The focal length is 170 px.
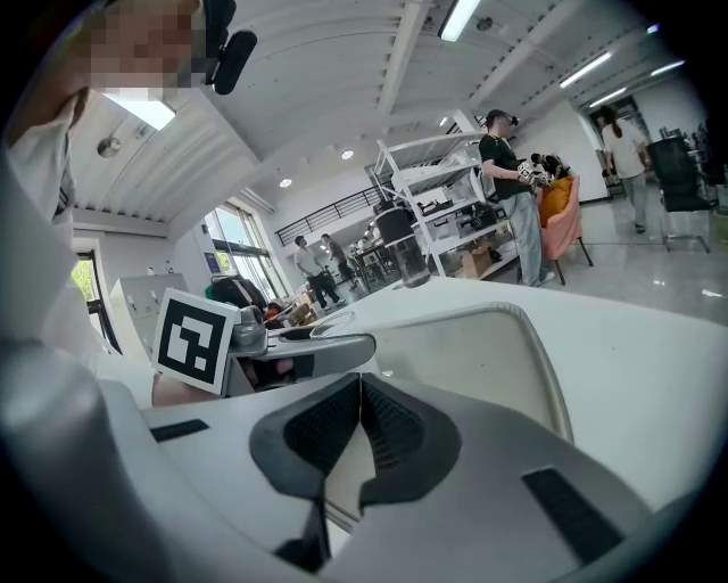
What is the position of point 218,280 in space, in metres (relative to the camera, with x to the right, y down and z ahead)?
(-2.491, -0.144, 2.462)

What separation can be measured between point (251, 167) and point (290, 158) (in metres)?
0.544

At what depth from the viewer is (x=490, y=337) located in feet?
0.529

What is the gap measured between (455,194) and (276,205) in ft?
16.572

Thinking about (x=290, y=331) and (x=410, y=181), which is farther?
(x=410, y=181)

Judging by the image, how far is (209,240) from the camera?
2935 mm

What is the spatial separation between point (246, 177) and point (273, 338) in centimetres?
273.6

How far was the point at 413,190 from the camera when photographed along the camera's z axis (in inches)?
76.06

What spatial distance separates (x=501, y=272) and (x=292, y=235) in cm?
523.8

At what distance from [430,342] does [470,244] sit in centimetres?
213.2

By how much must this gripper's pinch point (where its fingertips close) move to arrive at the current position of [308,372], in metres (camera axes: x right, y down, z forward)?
(-0.039, 0.017, 0.026)

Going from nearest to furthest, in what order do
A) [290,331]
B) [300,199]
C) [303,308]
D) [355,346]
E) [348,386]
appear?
[348,386] → [355,346] → [290,331] → [303,308] → [300,199]

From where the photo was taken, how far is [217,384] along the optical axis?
99 millimetres

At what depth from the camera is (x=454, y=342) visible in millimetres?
189

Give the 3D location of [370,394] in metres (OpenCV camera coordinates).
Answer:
(0.004, 0.063, 0.094)

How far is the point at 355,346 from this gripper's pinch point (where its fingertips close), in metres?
0.044

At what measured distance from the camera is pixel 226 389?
0.339 ft

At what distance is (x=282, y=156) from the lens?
1.870m

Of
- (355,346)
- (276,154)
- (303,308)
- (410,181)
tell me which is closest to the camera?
(355,346)

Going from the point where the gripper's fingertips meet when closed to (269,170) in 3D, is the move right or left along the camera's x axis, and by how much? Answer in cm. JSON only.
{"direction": "left", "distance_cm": 128.5}

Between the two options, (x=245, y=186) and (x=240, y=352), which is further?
(x=245, y=186)

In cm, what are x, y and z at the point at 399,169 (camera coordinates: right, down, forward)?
(50.9, -169.2, 212.5)

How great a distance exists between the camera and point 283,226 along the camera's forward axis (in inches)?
195.32

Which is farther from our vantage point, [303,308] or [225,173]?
[303,308]

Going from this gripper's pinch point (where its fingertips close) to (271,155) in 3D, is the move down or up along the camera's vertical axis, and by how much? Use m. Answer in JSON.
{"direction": "up", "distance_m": 1.862}

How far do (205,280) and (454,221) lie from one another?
4008 mm

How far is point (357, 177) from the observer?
4822mm
